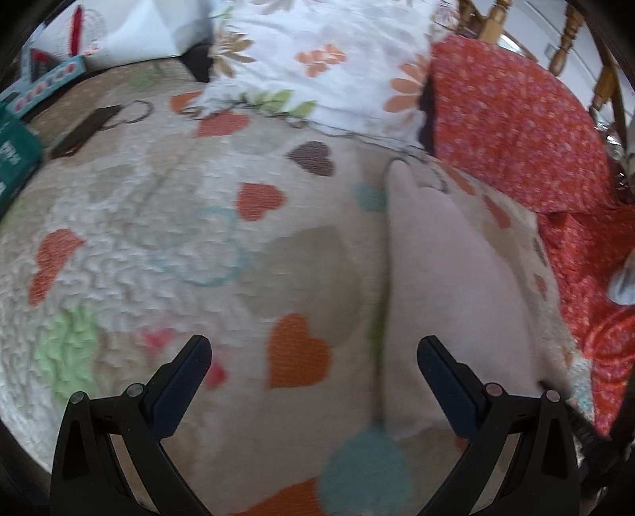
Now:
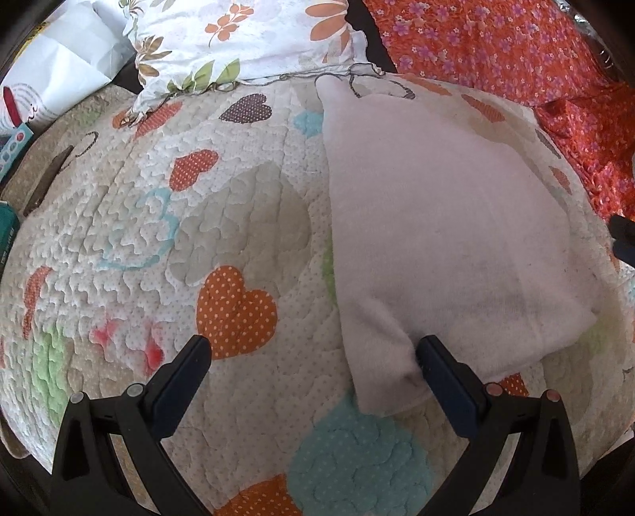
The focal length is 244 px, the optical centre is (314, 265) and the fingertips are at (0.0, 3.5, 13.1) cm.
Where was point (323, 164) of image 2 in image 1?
[376, 244]
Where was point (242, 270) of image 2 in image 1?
[308, 319]
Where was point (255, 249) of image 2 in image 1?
[319, 304]
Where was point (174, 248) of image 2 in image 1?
[242, 278]
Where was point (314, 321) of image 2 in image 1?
[357, 370]
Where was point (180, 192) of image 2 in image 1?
[247, 221]
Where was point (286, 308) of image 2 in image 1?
[338, 356]
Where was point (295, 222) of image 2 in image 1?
[350, 290]
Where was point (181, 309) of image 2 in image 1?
[249, 339]
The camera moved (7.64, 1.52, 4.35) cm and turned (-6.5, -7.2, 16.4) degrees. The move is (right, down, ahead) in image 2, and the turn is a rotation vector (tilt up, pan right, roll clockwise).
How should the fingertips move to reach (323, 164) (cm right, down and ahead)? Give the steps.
Match in image 1: (376, 244)
Lens distortion: small
Corrected for the turn = (376, 244) rotated by (6.5, 7.2, -16.4) degrees = (398, 192)
Disparity in x = 398 - 323 = 75 px
Pixels from centre = 398 - 314 = 84 px
Depth = (focal length * move right - pixels from centre * move ahead) / disparity = (244 * 7.64 - 84 * 4.35) / 75 = (1864.16 - 365.4) / 75 = 1498.76 / 75 = 20.0 cm
Right of the camera ~ 0.8 cm
Down from the camera ~ -8.8 cm
From the fingertips = (right, down, depth) - fingertips = (0.8, -8.8, 20.0) - (0.0, 3.5, 13.1) = (0.8, -12.3, 6.9) cm
Between the fingers? no
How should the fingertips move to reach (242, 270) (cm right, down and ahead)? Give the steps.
Match in image 1: (308, 319)
Lens distortion: small
Corrected for the turn = (308, 319) rotated by (6.5, 7.2, -16.4) degrees = (350, 286)
Disparity in x = 350 - 242 = 108 px
Pixels from centre = 350 - 314 = 36 px
Depth = (focal length * move right - pixels from centre * move ahead) / disparity = (244 * 7.64 - 36 * 4.35) / 108 = (1864.16 - 156.6) / 108 = 1707.56 / 108 = 15.8 cm
Right of the camera ~ -4.8 cm
Down from the camera ~ 0.3 cm
From the fingertips = (right, down, depth) - fingertips = (-4.8, 0.3, 15.8) - (0.0, 3.5, 13.1) = (-4.8, -3.2, 2.7) cm
Between the fingers? no
